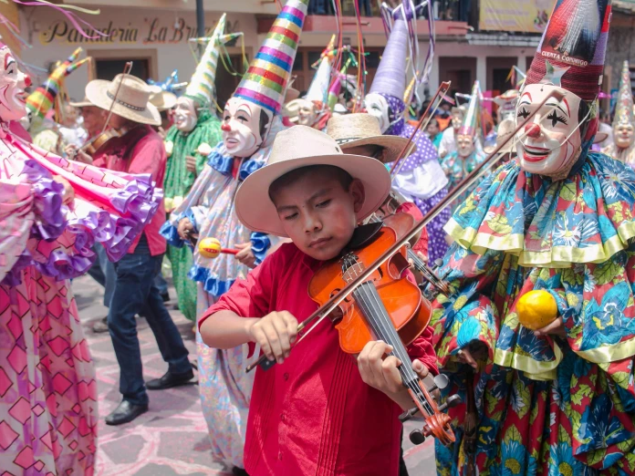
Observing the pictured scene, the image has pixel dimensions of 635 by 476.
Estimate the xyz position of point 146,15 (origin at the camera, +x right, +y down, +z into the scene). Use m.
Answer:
(-3.28, -4.27, 13.80)

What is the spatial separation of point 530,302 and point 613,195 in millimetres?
510

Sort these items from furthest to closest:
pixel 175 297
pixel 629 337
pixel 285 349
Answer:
pixel 175 297, pixel 629 337, pixel 285 349

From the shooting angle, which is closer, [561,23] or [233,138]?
[561,23]

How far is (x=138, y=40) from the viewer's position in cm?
1368

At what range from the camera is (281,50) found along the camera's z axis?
3.91 metres

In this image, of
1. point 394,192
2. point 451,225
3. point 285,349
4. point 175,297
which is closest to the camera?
point 285,349

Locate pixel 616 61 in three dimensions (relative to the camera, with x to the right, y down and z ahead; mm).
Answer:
(11116, -6570, 27145)

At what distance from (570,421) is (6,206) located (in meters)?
2.12

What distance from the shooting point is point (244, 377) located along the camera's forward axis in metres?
3.92

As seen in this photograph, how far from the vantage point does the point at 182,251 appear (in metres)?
6.42

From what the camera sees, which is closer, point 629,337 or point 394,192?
point 629,337

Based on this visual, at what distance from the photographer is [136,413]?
4.80m

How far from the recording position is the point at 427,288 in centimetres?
306

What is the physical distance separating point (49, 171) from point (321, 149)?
1.46m

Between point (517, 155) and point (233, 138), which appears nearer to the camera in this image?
point (517, 155)

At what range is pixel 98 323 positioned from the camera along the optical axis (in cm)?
679

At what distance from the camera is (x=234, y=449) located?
3.92 m

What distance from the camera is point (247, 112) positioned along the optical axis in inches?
151

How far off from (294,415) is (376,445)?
0.77 feet

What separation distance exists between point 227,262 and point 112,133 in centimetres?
274

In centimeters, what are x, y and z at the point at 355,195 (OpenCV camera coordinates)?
(11, -12, 212)

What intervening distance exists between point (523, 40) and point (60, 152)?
63.5 ft
